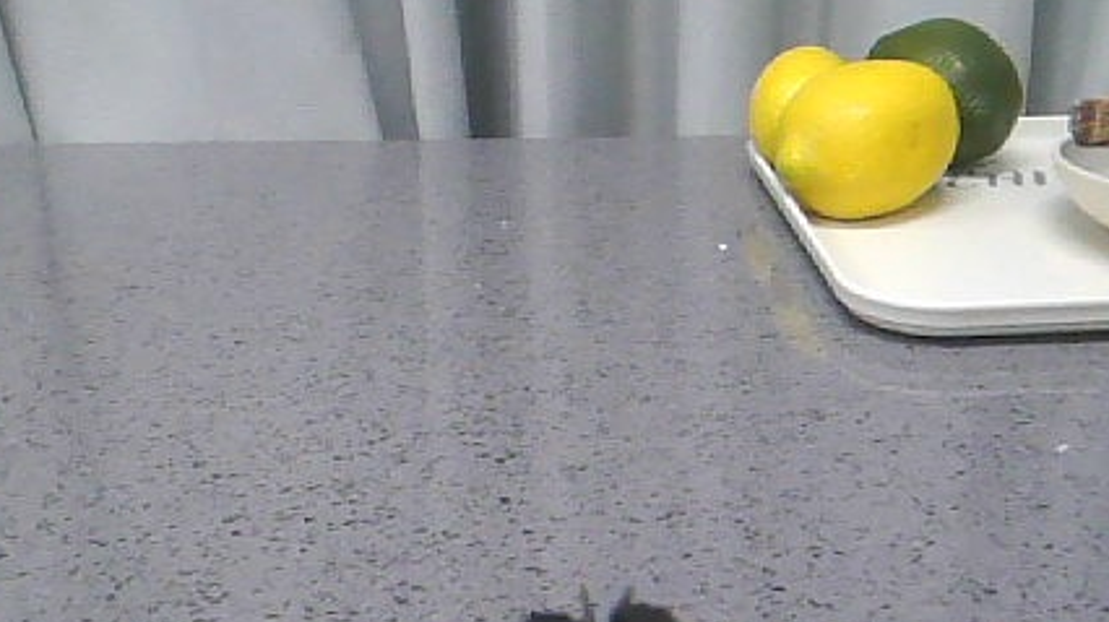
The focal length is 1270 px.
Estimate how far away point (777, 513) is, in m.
0.308
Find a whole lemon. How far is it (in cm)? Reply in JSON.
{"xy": [868, 139], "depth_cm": 50.2}
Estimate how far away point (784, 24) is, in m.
0.708
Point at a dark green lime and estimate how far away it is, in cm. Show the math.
Pixel: (959, 76)
Edges: (913, 24), (1003, 139)
Size in the image = sqrt((1003 - 913)^2 + (139 - 24)^2) = 146 px
Real size ≈ 6.8 cm
Distance = focal length * real size / size in the image = 1270 * 6.8 / 146 = 59.2 cm
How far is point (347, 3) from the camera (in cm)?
68.7
